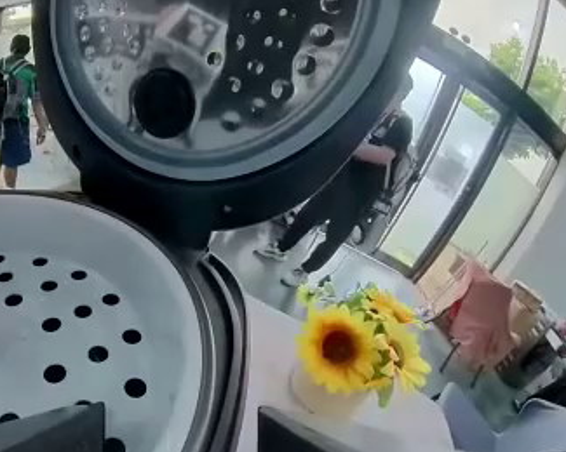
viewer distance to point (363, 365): 26 centimeters
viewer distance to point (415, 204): 327 centimeters
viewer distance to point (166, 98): 16 centimeters
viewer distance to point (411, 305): 295 centimeters
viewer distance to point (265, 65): 16 centimeters
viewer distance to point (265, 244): 248 centimeters
